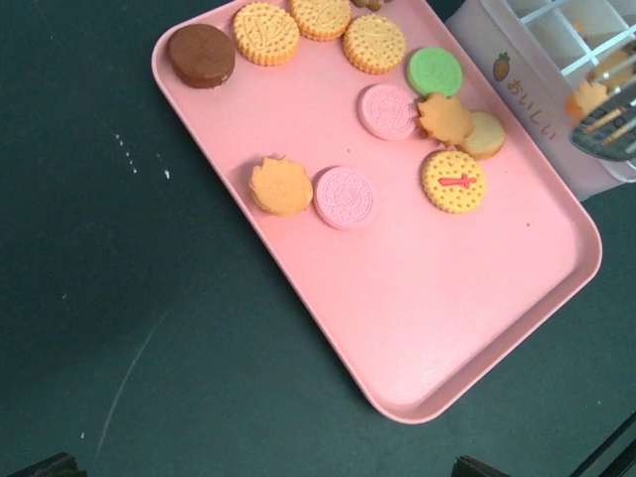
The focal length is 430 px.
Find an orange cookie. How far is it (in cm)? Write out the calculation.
Location: (444, 119)
Edge pixels: (427, 99), (463, 139)
Size in pixels = sqrt((463 - 427)^2 + (139 - 99)^2) = 54 px
Real size: about 3.9 cm
Distance from the camera = focal length * real size / size in pixels = 430 * 3.9 / 54 = 31.1 cm
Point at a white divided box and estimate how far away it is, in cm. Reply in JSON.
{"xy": [535, 42], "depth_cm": 29.4}
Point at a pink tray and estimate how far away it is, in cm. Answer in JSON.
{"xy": [432, 287], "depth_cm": 29.4}
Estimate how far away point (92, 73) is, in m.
0.291
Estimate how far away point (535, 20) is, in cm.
31.3
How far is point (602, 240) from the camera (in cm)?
33.0
